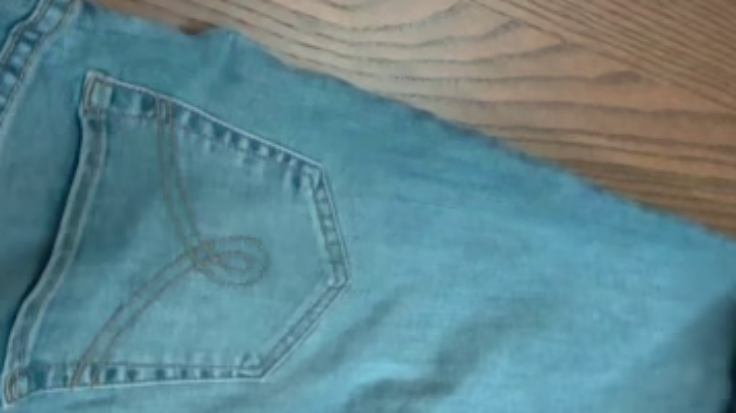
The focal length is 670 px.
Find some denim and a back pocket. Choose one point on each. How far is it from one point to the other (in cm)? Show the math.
Denim: pixel (116, 250), depth ≈ 29.2 cm
Back pocket: pixel (195, 275), depth ≈ 31.1 cm
Difference across the image ≈ 3.1 cm
Depth difference = 31.1 - 29.2 = 1.9 cm
Total distance = sqrt(difference across the image^2 + depth difference^2) = sqrt(3.1^2 + 1.9^2) = 3.6 cm
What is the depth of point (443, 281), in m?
0.363
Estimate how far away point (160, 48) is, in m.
0.277
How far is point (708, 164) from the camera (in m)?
0.416
